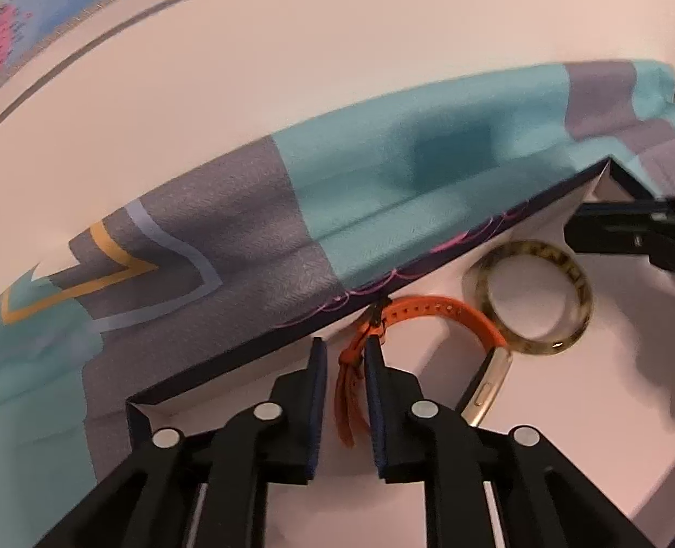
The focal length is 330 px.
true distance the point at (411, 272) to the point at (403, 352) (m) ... 0.035
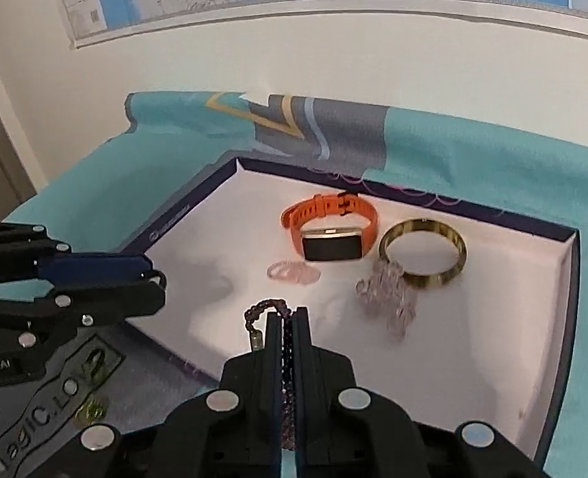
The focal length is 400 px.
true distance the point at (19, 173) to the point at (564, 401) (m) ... 1.598
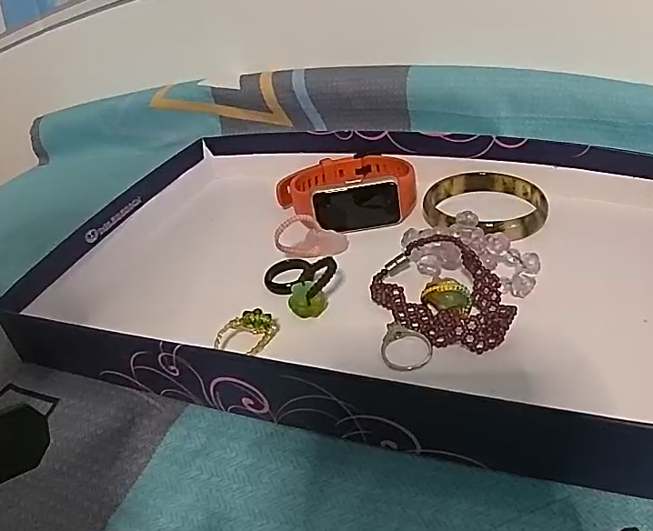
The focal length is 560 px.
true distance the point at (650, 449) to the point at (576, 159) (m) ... 0.187
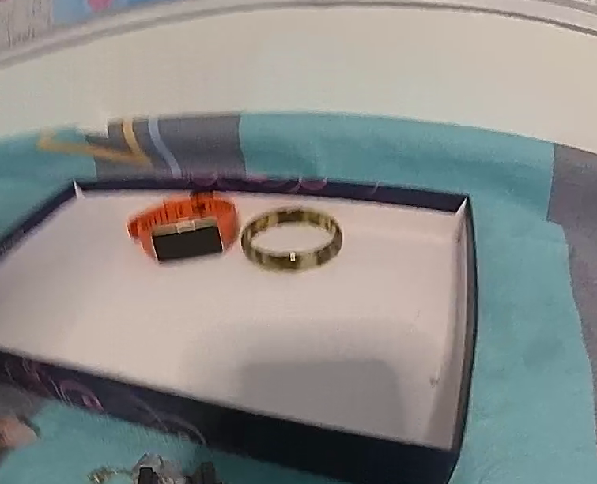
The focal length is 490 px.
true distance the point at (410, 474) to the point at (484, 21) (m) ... 0.314
